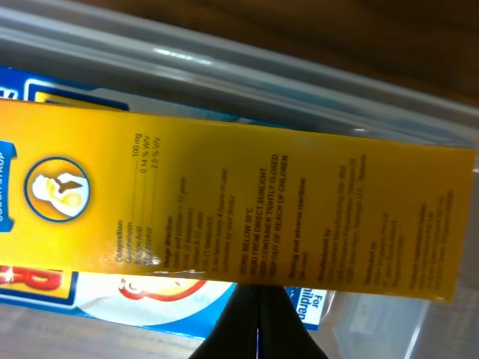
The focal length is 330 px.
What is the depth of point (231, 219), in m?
0.080
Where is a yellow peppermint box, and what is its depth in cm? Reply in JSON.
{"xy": [87, 189], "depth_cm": 7.7}
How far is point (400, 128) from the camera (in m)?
0.163
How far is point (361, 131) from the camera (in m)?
0.164
